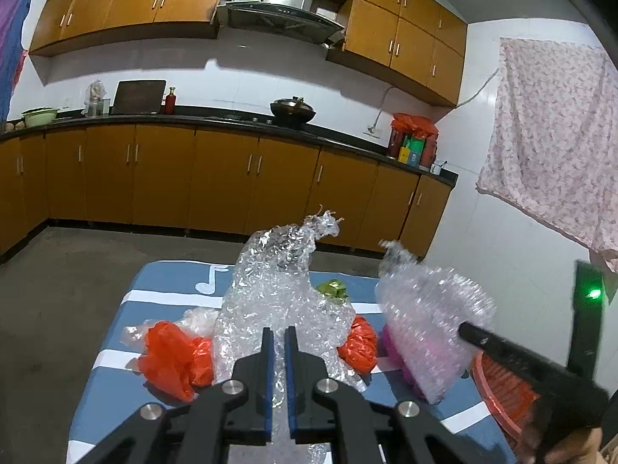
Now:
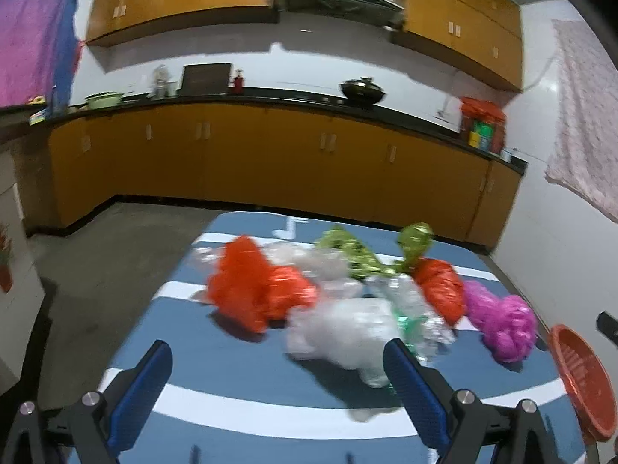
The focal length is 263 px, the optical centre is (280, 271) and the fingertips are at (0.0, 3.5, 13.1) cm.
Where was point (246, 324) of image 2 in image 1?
[177, 394]
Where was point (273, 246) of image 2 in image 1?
[195, 315]
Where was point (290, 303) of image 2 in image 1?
[212, 373]
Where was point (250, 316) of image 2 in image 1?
[179, 389]
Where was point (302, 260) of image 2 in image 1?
[221, 325]
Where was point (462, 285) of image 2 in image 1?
[375, 336]
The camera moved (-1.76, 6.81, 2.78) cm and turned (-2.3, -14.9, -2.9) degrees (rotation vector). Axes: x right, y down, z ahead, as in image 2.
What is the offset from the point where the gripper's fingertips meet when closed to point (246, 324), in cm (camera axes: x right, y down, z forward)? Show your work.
Same point in image 1: (177, 394)
Lens distortion: too large to triangulate
Depth ≈ 23.9 cm
Right of the camera = (x - centre x) * depth / focal length = (246 - 280) * 23.9 / 263 = -3.1 cm
Down from the camera = (y - centre y) * depth / focal length = (324 - 271) * 23.9 / 263 = 4.8 cm
Offset = (right, down, depth) - fingertips = (-3.1, 4.8, 23.9) - (0.0, 3.5, 13.1) = (-3.1, 1.3, 10.8) cm
Would the fingertips close on that exact spot? no
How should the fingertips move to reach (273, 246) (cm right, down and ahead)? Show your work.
Same point in image 1: (195, 315)
Lens distortion: small
Corrected for the turn = (195, 315) rotated by (2.3, 14.9, 2.9) degrees = (265, 300)
Shift in y = 300 - 246 = 54 px
Pixels from centre = 300 - 271 = 29 px
Depth = (focal length * move down - pixels from centre * move ahead) / shift = (263 * 6.81 - 29 * 2.78) / 54 = (1791.03 - 80.62) / 54 = 1710.41 / 54 = 31.7 cm
Right of the camera = (x - centre x) * depth / focal length = (273 - 280) * 31.7 / 263 = -0.8 cm
Down from the camera = (y - centre y) * depth / focal length = (246 - 271) * 31.7 / 263 = -3.0 cm
Offset = (right, down, depth) - fingertips = (-0.8, -3.0, 31.7) - (0.0, 3.5, 13.1) = (-0.8, -6.5, 18.6) cm
Would the fingertips close on that exact spot? no
